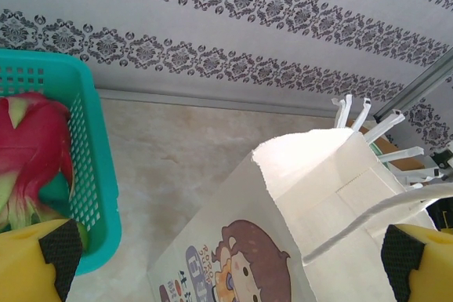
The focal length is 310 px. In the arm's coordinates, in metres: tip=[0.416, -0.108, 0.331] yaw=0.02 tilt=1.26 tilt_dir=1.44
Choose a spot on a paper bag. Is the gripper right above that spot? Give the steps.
Paper bag: pixel (328, 185)
Spot straight below the gripper: below the picture
Offset right in the picture ≈ 0.136 m
Offset up in the picture ≈ 0.110 m
Picture right, in the arm's axes = (cos(yaw), sin(yaw)) = (cos(0.02), sin(0.02)) = (1.000, 0.020)
Picture up, in the arm's axes = (-sin(yaw), cos(yaw)) = (-0.020, 1.000)
Move = offset right * picture right + offset up * picture up = 0.136 * (1.000, 0.020) + 0.110 * (-0.020, 1.000) = (0.134, 0.113) m
Goal = tip + move = (0.416, -0.108) + (0.134, 0.113) = (0.550, 0.005) m
Length of the move = sqrt(0.134^2 + 0.113^2) = 0.175 m
Lined up (within 0.02 m)? 0.175 >= 0.02, so no
